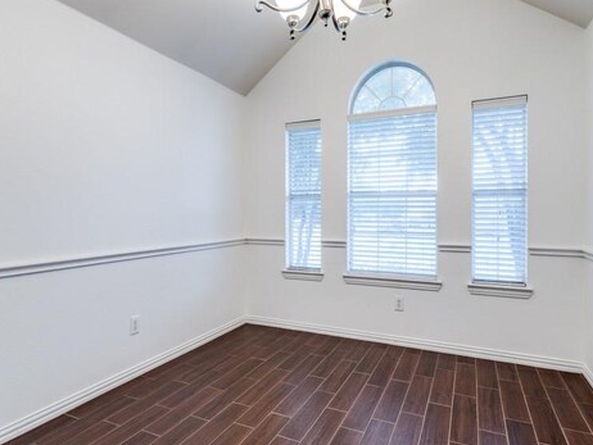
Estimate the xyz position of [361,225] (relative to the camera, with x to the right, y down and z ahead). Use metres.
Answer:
(0.61, 0.02, 3.56)

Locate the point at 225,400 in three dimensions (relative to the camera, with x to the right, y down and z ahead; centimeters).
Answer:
(-46, 115, 245)

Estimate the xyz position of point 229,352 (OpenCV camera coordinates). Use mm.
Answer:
(-584, 1113, 3258)

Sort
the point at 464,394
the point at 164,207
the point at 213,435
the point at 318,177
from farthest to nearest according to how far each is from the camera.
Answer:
1. the point at 318,177
2. the point at 164,207
3. the point at 464,394
4. the point at 213,435

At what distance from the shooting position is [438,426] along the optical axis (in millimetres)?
2158

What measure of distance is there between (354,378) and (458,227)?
1483 millimetres

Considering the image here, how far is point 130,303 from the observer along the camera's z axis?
2733 mm

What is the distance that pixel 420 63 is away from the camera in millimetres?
3199

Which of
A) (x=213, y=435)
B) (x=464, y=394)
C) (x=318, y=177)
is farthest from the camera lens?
(x=318, y=177)

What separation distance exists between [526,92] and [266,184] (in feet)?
7.97

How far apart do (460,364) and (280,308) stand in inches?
68.5

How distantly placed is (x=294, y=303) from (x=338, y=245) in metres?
0.77

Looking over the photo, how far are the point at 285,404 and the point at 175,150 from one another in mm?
2119

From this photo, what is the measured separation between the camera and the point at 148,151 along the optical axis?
285cm

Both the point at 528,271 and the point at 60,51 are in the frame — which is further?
the point at 528,271

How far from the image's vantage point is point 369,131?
3470 mm

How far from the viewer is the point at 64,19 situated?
7.30 ft

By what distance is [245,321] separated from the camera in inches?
160

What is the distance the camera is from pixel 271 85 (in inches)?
151

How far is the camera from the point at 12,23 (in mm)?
1968

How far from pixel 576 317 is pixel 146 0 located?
3.82 metres

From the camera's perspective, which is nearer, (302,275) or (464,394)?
(464,394)

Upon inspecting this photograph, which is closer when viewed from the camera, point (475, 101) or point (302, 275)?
point (475, 101)
